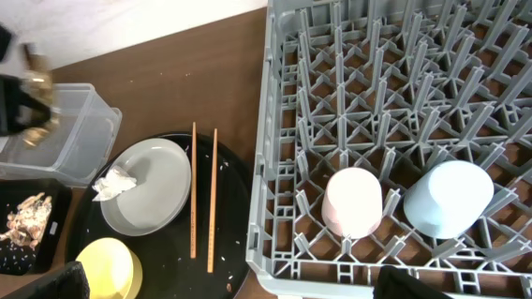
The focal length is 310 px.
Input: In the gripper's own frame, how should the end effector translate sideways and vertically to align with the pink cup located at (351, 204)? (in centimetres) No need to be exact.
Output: Right by 13 cm, then down by 11 cm.
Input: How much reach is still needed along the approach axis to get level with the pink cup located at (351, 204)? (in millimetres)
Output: 219 mm.
